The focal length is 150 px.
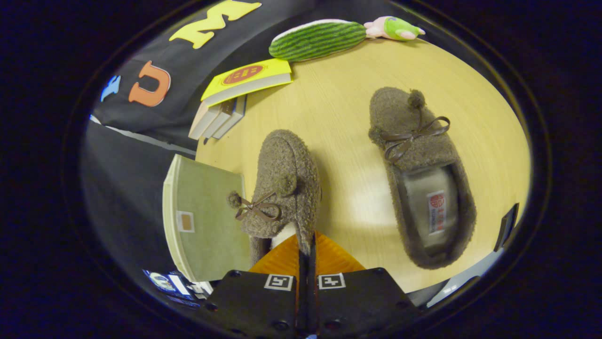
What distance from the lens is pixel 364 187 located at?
0.20 meters

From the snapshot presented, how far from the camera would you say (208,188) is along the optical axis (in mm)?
254

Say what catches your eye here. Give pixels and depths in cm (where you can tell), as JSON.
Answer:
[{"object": "flat olive-green storage box", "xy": [207, 221], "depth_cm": 22.4}, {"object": "bow", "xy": [412, 135]}, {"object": "striped green plush toy", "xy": [319, 40]}, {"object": "round pale wooden worktop", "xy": [338, 117], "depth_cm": 25.2}]

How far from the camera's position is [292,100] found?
0.33 meters

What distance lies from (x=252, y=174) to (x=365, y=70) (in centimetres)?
36.7

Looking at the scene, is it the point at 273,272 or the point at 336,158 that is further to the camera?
the point at 336,158

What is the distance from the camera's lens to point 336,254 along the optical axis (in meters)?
0.10

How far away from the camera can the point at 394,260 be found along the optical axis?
0.15 m

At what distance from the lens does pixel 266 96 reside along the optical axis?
1.313 feet

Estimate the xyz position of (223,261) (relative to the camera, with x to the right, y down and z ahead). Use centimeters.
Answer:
(-15.3, 18.2, 21.1)

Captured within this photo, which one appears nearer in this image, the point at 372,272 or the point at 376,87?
the point at 372,272

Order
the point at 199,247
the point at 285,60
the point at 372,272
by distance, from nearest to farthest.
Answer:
the point at 372,272 < the point at 199,247 < the point at 285,60

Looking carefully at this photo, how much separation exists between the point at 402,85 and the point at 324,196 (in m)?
0.27

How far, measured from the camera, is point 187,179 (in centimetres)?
21.5

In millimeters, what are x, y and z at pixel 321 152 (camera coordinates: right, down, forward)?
(25, -44, 253)

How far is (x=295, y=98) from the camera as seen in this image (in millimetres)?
326

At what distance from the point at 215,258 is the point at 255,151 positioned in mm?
281

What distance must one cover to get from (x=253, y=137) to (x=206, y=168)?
15.7 cm
